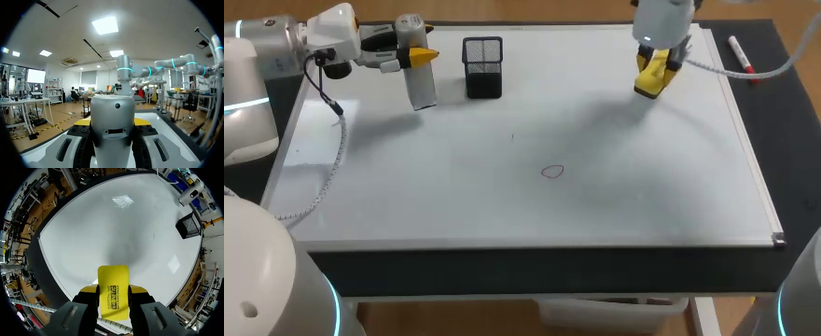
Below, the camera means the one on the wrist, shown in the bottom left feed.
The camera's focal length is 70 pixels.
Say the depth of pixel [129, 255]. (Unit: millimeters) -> 195 millimeters.
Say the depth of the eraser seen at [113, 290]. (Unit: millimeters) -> 99 millimeters.
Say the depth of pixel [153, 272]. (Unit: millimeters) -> 193 millimeters.
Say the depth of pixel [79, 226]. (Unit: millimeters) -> 198 millimeters.
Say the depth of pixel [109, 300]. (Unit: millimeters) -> 95 millimeters.
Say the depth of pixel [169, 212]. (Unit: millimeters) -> 207 millimeters.
